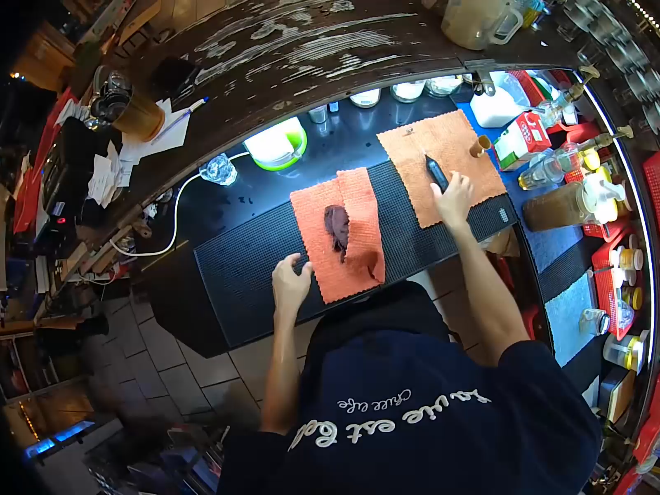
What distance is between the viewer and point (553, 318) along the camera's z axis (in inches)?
21.92

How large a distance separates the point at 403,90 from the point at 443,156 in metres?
0.227

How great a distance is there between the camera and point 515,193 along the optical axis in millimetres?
599

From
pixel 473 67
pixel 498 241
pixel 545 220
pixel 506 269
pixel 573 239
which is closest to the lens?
pixel 473 67

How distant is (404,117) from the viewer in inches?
29.28

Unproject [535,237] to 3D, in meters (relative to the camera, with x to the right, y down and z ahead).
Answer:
(0.609, -0.033, 0.576)

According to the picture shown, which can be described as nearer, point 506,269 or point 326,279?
point 326,279

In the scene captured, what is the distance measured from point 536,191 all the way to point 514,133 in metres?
0.242

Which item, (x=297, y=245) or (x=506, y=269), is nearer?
(x=297, y=245)

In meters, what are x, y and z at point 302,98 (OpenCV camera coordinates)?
(-0.045, -0.221, 0.329)

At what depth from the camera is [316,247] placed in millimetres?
641

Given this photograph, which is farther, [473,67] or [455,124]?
[455,124]

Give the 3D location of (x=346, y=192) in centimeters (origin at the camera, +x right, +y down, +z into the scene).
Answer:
(4.1, -13.8, 63.2)

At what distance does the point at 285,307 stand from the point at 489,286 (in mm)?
372

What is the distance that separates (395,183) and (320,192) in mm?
196

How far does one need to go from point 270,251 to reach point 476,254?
48.7cm

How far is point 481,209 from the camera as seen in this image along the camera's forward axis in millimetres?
613

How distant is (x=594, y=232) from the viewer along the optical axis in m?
0.501

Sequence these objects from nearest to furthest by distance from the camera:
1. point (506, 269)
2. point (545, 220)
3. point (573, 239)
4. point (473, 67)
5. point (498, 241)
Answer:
point (473, 67) → point (545, 220) → point (573, 239) → point (498, 241) → point (506, 269)

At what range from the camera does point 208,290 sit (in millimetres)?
657

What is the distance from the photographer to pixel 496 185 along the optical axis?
0.591 metres

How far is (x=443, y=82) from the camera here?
581 millimetres

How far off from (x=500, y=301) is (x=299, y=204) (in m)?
0.512
